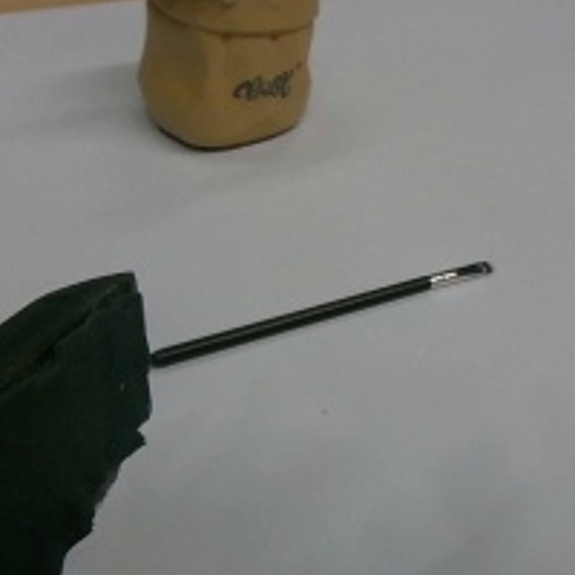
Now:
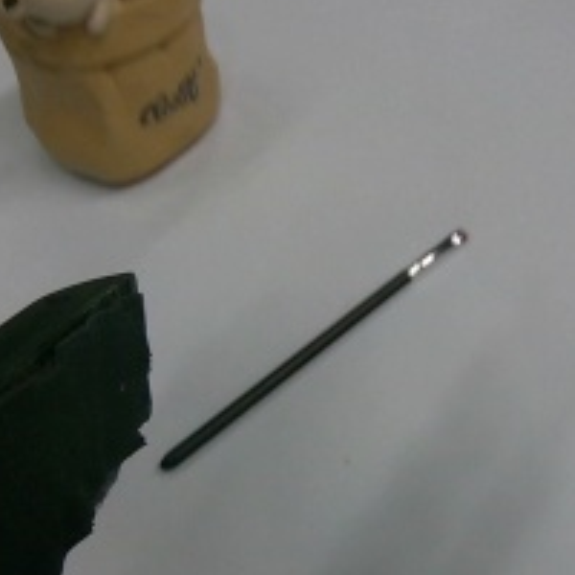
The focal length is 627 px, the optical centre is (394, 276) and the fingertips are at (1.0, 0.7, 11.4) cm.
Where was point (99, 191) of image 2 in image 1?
[177, 147]
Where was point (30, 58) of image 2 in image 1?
[164, 12]
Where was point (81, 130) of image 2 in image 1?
[181, 83]
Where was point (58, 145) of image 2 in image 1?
[156, 94]
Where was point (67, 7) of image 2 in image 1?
out of view
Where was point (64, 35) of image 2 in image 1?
out of view
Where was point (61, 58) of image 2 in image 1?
[191, 16]
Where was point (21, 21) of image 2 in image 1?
out of view
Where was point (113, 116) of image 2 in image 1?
[213, 78]
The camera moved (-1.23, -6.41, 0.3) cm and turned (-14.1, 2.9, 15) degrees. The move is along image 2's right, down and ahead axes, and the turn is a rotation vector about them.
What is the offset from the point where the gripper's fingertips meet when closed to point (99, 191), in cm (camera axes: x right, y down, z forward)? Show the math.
Same point in image 1: (177, 147)
Lens distortion: small
Corrected for the turn = (177, 147) rotated by (14.1, -2.9, -15) degrees = (73, 45)
Shift in y = 45 - 191 = -146 px
Pixels from centre = 45 - 276 = -231 px
Depth = (focal length * move down - pixels from centre * move ahead) / shift = (627 * (-6.41) - (-231) * 0.3) / (-146) = (-4019.07 - (-69.3)) / (-146) = -3949.77 / (-146) = 27.1 cm
Right of the camera = (x - centre x) * depth / focal length = (99 - 394) * 27.1 / 627 = -12.8 cm
Down from the camera = (y - centre y) * depth / focal length = (191 - 276) * 27.1 / 627 = -3.7 cm
From the fingertips = (right, down, depth) - fingertips = (-12.8, -3.7, 27.1) - (1.0, 0.7, 11.4) = (-13.8, -4.4, 15.7) cm
Would the fingertips close on that exact spot? no
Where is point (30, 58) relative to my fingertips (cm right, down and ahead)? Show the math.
Same point in image 1: (164, 12)
Lens distortion: small
Corrected for the turn = (164, 12) rotated by (14.1, -2.9, -15) degrees = (-1, -113)
Shift in y = -113 - 58 = -171 px
Pixels from centre = -113 - 276 = -389 px
Depth = (focal length * move down - pixels from centre * move ahead) / shift = (627 * (-6.41) - (-389) * 0.3) / (-171) = (-4019.07 - (-116.7)) / (-171) = -3902.37 / (-171) = 22.8 cm
Right of the camera: about -13.4 cm
Down from the camera: about -8.0 cm
From the fingertips = (right, down, depth) - fingertips = (-13.4, -8.0, 22.8) - (1.0, 0.7, 11.4) = (-14.4, -8.7, 11.4) cm
Would the fingertips close on that exact spot? no
